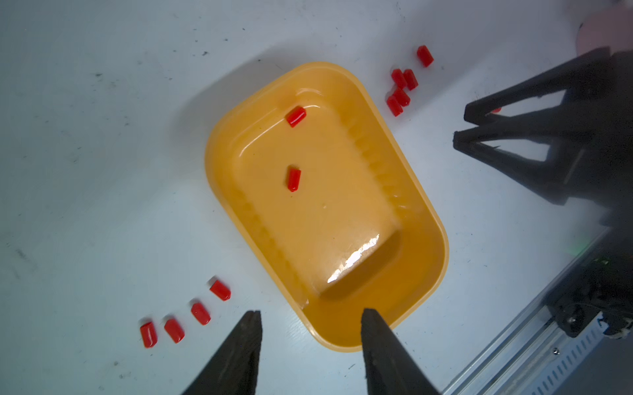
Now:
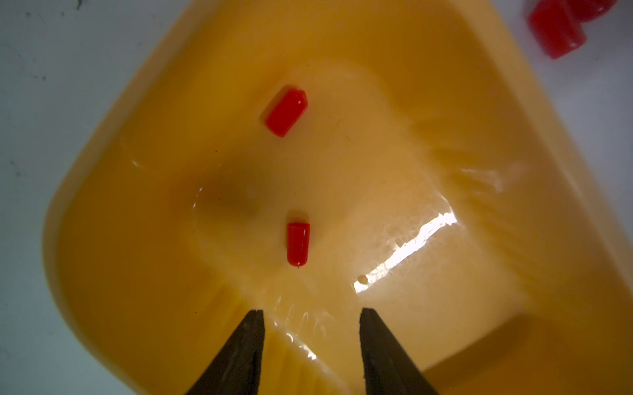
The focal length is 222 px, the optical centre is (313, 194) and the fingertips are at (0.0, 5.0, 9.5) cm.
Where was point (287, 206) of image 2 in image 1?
[289, 162]
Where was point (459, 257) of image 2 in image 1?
[367, 193]
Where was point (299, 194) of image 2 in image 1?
[296, 156]
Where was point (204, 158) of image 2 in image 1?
[255, 130]
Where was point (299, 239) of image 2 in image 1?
[295, 177]
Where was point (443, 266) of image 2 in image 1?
[361, 198]
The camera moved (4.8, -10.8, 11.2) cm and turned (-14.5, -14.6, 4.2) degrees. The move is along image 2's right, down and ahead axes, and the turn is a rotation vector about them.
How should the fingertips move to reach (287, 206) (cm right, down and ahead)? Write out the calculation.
Same point in image 1: (289, 162)
Lens distortion: small
Corrected for the turn = (289, 162) rotated by (14.5, 14.6, -4.2) degrees = (342, 101)
Parallax in y = 101 - 206 = -105 px
Pixels from centre = 101 - 194 = -93 px
Depth = (focal length × move down - pixels from centre × move ahead) / parallax = (222 × (-10.8) - (-93) × 11.2) / (-105) = (-2397.6 - (-1041.6)) / (-105) = -1356 / (-105) = 12.9 cm
Right of the camera = (x - centre x) × depth / focal length = (287 - 313) × 12.9 / 222 = -1.5 cm
Down from the camera = (y - centre y) × depth / focal length = (206 - 194) × 12.9 / 222 = 0.7 cm
From the fingertips = (right, down, depth) - fingertips = (-1.5, 0.7, 12.9) - (0.0, 5.0, 9.5) = (-1.5, -4.3, 3.4) cm
Between the fingers? no
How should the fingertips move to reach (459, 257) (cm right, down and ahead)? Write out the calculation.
Same point in image 1: (367, 193)
Lens distortion: small
Corrected for the turn = (367, 193) rotated by (14.5, 14.6, -4.2) degrees = (434, 125)
Parallax in y = 125 - 257 = -132 px
Pixels from centre = 125 - 194 = -69 px
Depth = (focal length × move down - pixels from centre × move ahead) / parallax = (222 × (-10.8) - (-69) × 11.2) / (-132) = (-2397.6 - (-772.8)) / (-132) = -1624.8 / (-132) = 12.3 cm
Right of the camera ≈ 8.1 cm
Down from the camera ≈ 3.2 cm
From the fingertips = (right, down, depth) - fingertips = (8.1, 3.2, 12.3) - (0.0, 5.0, 9.5) = (8.1, -1.8, 2.8) cm
Between the fingers? no
